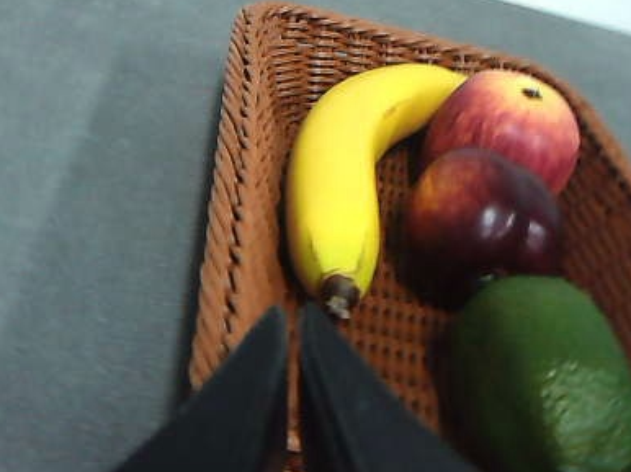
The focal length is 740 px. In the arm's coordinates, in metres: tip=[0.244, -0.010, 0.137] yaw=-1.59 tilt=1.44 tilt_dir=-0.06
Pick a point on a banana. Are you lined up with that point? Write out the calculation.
Banana: pixel (345, 173)
Where the gripper would land, going straight down: below the image
Gap right in the image ≈ 0.037 m
Gap up in the image ≈ 0.163 m
Image right, in the arm's axes = (cos(yaw), sin(yaw)) = (cos(-1.59), sin(-1.59)) = (-0.019, -1.000)
Image up, in the arm's axes = (-sin(yaw), cos(yaw)) = (1.000, -0.019)
Move = gap right × image right + gap up × image up = 0.037 × (-0.019, -1.000) + 0.163 × (1.000, -0.019) = (0.162, -0.040) m
New position = tip + move = (0.244, -0.010) + (0.162, -0.040) = (0.406, -0.050) m
Distance to move = √(0.162² + (-0.040)²) = 0.167 m
Lined up (within 0.02 m)? 0.167 ≥ 0.02, so no
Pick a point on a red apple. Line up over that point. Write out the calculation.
Red apple: pixel (505, 124)
Where the gripper would land, going straight down: below the image
Gap right in the image ≈ 0.108 m
Gap up in the image ≈ 0.203 m
Image right, in the arm's axes = (cos(yaw), sin(yaw)) = (cos(-1.59), sin(-1.59)) = (-0.019, -1.000)
Image up, in the arm's axes = (-sin(yaw), cos(yaw)) = (1.000, -0.019)
Move = gap right × image right + gap up × image up = 0.108 × (-0.019, -1.000) + 0.203 × (1.000, -0.019) = (0.201, -0.112) m
New position = tip + move = (0.244, -0.010) + (0.201, -0.112) = (0.445, -0.122) m
Distance to move = √(0.201² + (-0.112)²) = 0.230 m
Already lined up (within 0.02 m)? 0.230 ≥ 0.02, so no
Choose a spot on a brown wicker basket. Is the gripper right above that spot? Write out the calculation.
Brown wicker basket: pixel (234, 200)
Where the gripper would land, going straight down: below the image
Gap right in the image ≈ -0.007 m
Gap up in the image ≈ 0.113 m
Image right, in the arm's axes = (cos(yaw), sin(yaw)) = (cos(-1.59), sin(-1.59)) = (-0.019, -1.000)
Image up, in the arm's axes = (-sin(yaw), cos(yaw)) = (1.000, -0.019)
Move = gap right × image right + gap up × image up = -0.007 × (-0.019, -1.000) + 0.113 × (1.000, -0.019) = (0.113, 0.005) m
New position = tip + move = (0.244, -0.010) + (0.113, 0.005) = (0.357, -0.005) m
Distance to move = √(0.113² + 0.005²) = 0.113 m
Lined up (within 0.02 m)? 0.113 ≥ 0.02, so no
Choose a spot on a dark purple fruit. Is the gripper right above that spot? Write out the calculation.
Dark purple fruit: pixel (478, 222)
Where the gripper would land, going straight down: below the image
Gap right in the image ≈ 0.088 m
Gap up in the image ≈ 0.143 m
Image right, in the arm's axes = (cos(yaw), sin(yaw)) = (cos(-1.59), sin(-1.59)) = (-0.019, -1.000)
Image up, in the arm's axes = (-sin(yaw), cos(yaw)) = (1.000, -0.019)
Move = gap right × image right + gap up × image up = 0.088 × (-0.019, -1.000) + 0.143 × (1.000, -0.019) = (0.141, -0.091) m
New position = tip + move = (0.244, -0.010) + (0.141, -0.091) = (0.385, -0.101) m
Distance to move = √(0.141² + (-0.091)²) = 0.168 m
Lined up (within 0.02 m)? 0.168 ≥ 0.02, so no
